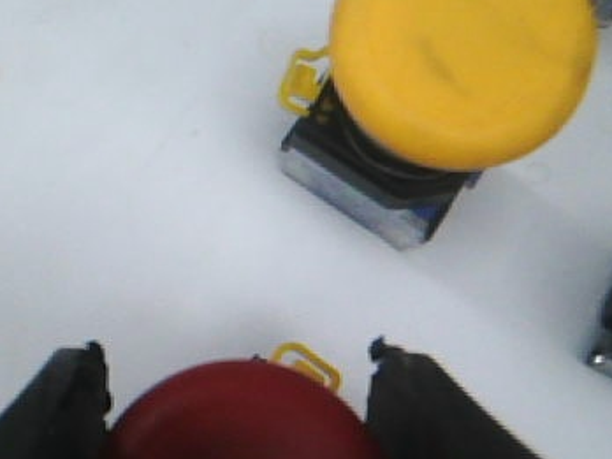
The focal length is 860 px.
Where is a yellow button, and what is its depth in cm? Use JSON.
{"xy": [463, 36], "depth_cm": 12.3}
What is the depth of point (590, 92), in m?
0.201
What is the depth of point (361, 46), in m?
0.123
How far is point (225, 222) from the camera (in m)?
0.194
